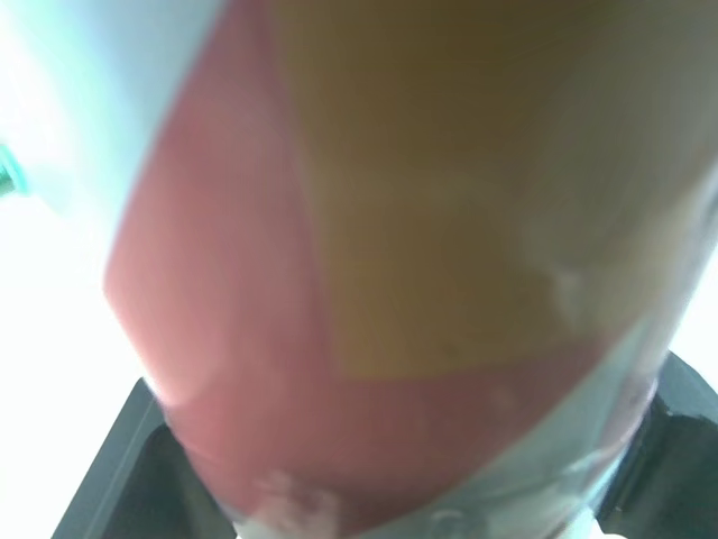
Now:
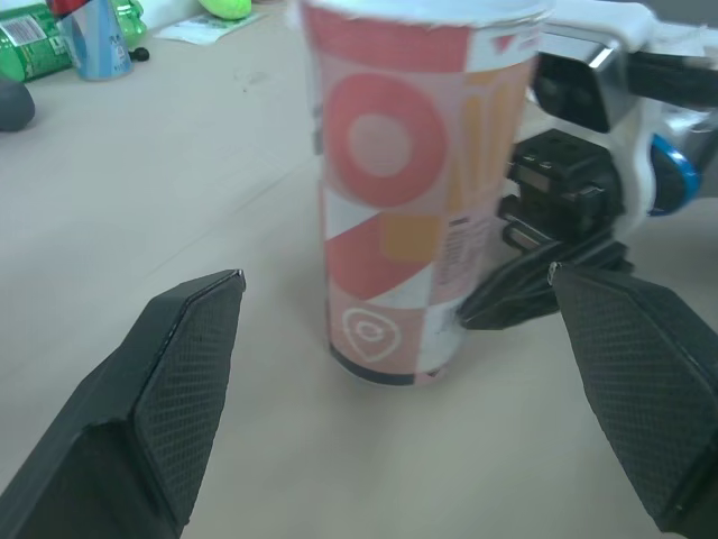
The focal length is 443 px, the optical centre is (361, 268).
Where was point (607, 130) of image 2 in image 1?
out of view
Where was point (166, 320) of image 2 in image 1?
on the gripper
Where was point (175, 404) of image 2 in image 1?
on the gripper
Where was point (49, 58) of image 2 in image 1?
out of view
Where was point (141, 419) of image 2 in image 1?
on the gripper
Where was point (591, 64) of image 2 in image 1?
out of view
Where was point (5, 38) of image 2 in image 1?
out of view
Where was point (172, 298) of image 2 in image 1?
on the gripper
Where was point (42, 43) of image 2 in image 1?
out of view
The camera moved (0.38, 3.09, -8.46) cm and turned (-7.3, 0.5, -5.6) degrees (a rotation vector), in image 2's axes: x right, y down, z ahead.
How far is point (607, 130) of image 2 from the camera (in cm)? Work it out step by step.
Same point in image 1: out of view, so can't triangulate
Depth: about 18.1 cm
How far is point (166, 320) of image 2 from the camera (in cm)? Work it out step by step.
Same point in image 1: it moves with the camera, so can't triangulate
Depth: about 6.9 cm
